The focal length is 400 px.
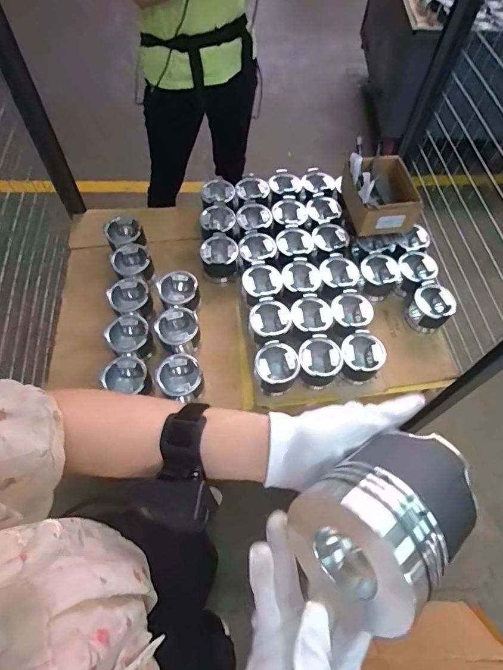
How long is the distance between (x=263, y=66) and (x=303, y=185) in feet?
5.68

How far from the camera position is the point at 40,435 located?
303 mm

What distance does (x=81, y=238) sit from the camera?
119.6 centimetres

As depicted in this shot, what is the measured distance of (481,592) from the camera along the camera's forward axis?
4.256 ft

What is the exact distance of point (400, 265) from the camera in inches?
42.08

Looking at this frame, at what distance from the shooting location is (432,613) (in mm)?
1200

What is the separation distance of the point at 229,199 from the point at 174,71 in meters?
0.35

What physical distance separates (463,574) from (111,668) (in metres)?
1.47

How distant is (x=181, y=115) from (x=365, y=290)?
78.4 cm

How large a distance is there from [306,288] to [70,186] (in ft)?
2.51

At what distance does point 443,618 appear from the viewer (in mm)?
1163

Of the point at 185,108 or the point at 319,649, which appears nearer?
the point at 319,649

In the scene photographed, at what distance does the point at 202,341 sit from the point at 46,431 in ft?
2.47

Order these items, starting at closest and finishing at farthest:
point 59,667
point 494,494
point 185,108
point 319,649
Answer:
point 59,667 → point 319,649 → point 185,108 → point 494,494

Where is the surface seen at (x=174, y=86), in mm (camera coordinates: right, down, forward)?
(-215, -693, 1128)

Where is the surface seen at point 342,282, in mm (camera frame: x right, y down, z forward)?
(225, -129, 1002)

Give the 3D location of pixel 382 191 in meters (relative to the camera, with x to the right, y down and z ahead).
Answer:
(0.351, -0.387, 1.088)

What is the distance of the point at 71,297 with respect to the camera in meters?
1.17

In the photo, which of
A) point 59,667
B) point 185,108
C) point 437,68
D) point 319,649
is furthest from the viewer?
point 185,108

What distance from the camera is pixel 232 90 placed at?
3.889 ft

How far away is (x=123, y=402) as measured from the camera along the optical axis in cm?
36.6

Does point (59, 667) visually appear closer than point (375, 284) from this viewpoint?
Yes

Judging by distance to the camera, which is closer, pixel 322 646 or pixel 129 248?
pixel 322 646
